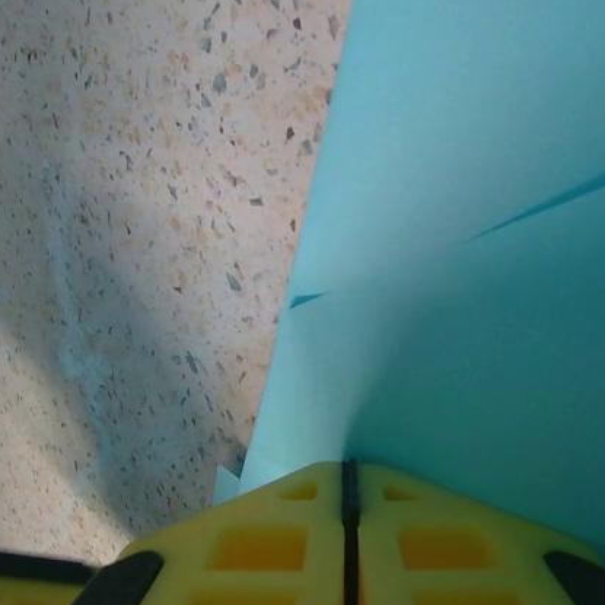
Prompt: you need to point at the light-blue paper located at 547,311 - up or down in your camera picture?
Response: Going by the hand-eye camera, the hand must shift toward the light-blue paper located at 547,311 up.

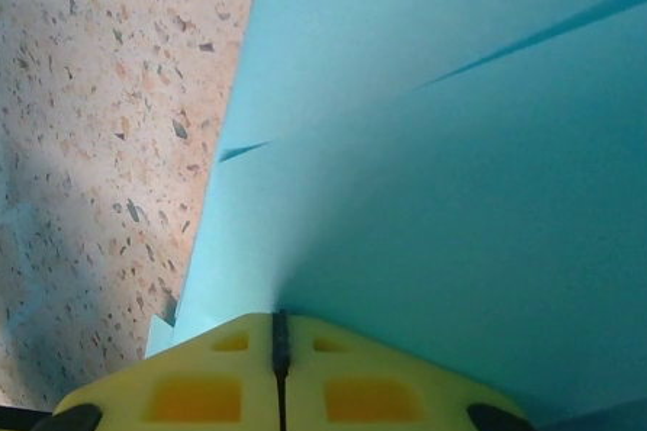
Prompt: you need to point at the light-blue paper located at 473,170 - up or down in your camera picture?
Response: Going by the hand-eye camera, the hand must shift toward the light-blue paper located at 473,170 up.

